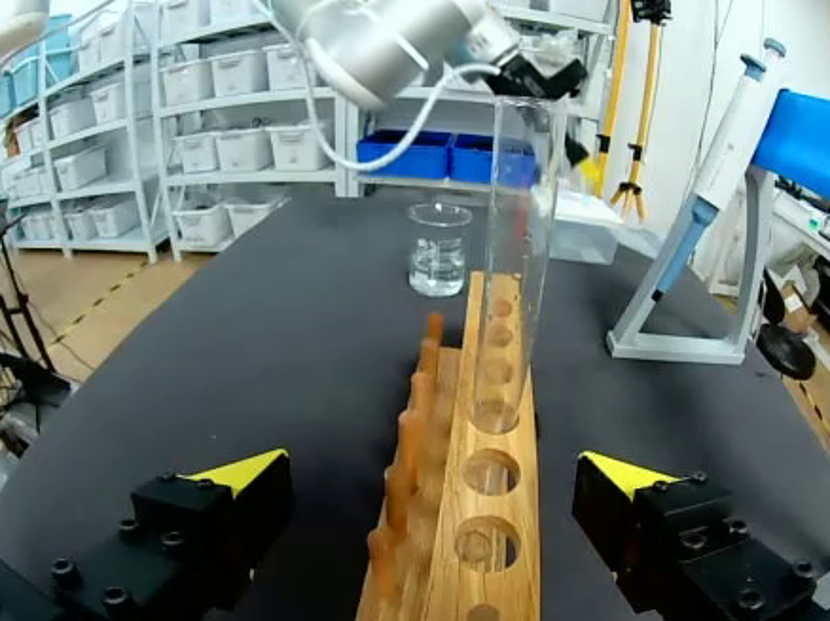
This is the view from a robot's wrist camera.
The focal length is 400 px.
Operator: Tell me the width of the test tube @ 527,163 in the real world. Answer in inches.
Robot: around 0.8 inches
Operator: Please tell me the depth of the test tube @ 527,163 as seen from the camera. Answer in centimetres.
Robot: around 10.5 centimetres
